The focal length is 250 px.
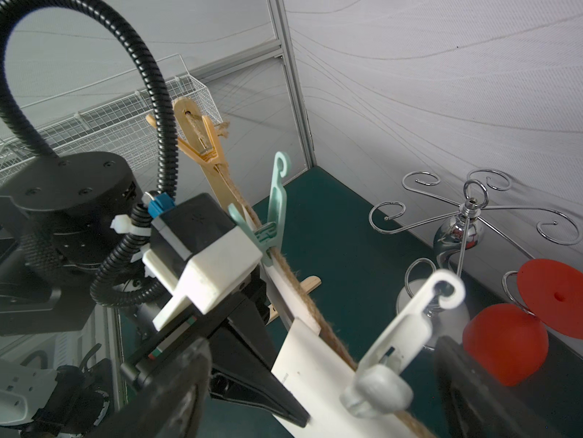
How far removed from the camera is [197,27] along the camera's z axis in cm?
58.2

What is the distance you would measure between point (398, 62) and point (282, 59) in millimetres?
389

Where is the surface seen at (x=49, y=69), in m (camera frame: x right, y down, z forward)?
(-0.444, -0.258, 0.510)

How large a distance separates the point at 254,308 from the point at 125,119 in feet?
1.95

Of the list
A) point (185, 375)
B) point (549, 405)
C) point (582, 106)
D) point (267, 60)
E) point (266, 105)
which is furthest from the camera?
point (266, 105)

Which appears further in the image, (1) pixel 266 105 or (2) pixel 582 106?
(1) pixel 266 105

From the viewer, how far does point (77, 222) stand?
0.16 metres

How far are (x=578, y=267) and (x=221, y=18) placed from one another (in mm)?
840

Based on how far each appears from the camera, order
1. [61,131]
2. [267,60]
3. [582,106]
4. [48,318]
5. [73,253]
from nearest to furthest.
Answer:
[73,253], [48,318], [582,106], [61,131], [267,60]

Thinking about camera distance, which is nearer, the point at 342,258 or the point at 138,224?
the point at 138,224

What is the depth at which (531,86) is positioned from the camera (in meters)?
0.28

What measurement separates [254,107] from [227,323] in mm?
679

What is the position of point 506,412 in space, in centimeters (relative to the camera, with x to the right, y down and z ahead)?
(5.5, 4.6, 5.7)

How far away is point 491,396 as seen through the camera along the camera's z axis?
6.2cm

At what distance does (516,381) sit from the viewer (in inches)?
11.97

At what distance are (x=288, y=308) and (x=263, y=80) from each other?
0.69 m

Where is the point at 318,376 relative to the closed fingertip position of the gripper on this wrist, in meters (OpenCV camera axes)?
(0.004, 0.034, 0.044)

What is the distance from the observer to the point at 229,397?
15.6 cm

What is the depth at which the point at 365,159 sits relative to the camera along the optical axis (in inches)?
25.60

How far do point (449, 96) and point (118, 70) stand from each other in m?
0.65

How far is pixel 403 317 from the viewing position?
11.1 cm

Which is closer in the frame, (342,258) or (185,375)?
(185,375)

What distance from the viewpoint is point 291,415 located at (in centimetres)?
14.9

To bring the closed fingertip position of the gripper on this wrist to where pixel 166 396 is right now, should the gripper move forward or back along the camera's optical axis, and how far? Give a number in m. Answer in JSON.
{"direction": "back", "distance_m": 0.020}

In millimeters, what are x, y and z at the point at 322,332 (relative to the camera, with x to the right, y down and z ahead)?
(20, 65, 152)

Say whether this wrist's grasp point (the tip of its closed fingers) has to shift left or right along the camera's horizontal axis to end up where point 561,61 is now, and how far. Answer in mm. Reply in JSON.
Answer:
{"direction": "right", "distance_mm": 303}

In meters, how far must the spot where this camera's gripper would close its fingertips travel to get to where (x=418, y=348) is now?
0.05
